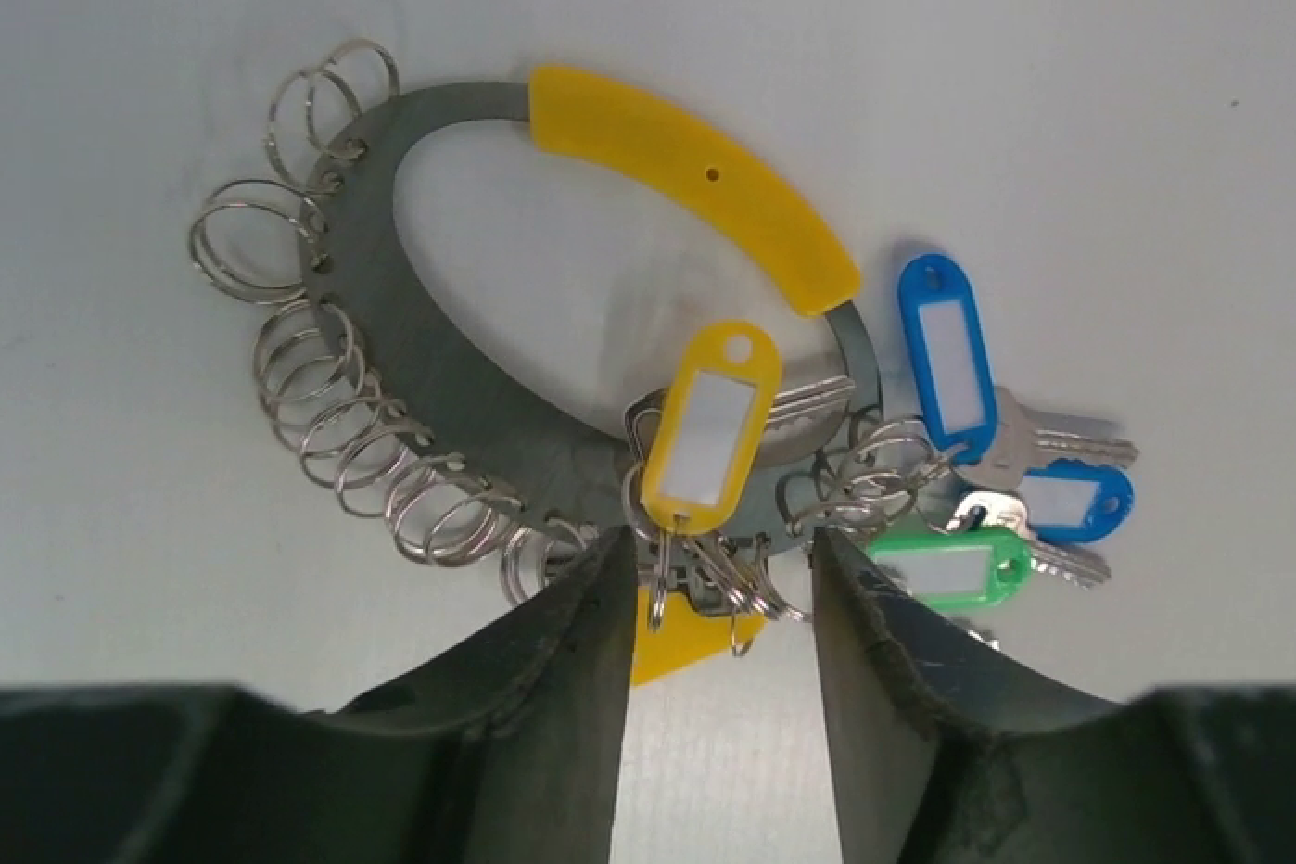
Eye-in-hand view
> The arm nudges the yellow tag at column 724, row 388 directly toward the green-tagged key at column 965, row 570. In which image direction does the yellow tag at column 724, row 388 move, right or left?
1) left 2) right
2
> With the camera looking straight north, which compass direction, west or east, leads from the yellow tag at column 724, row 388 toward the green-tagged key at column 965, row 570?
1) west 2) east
2
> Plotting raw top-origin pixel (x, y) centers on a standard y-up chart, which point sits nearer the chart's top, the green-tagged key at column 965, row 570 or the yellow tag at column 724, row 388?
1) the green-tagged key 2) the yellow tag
1
